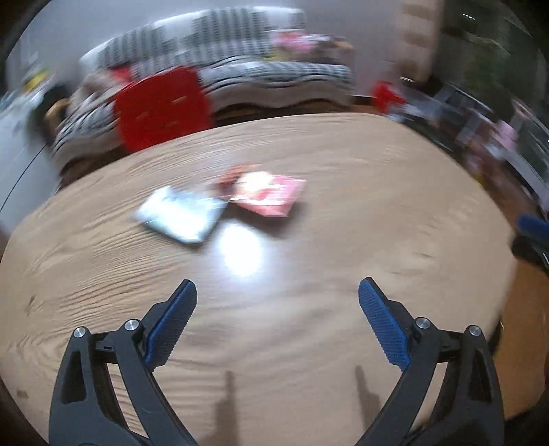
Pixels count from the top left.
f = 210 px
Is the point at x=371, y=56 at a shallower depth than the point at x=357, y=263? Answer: nope
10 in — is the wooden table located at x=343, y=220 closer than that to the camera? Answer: yep
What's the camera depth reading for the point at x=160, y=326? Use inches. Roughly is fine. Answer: 3 in
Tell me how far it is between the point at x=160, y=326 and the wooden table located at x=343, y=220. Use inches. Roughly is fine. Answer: 8 in
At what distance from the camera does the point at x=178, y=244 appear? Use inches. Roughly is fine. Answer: 8 in
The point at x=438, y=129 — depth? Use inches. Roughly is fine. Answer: 39 in
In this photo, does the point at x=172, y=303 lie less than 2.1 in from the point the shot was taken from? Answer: nope
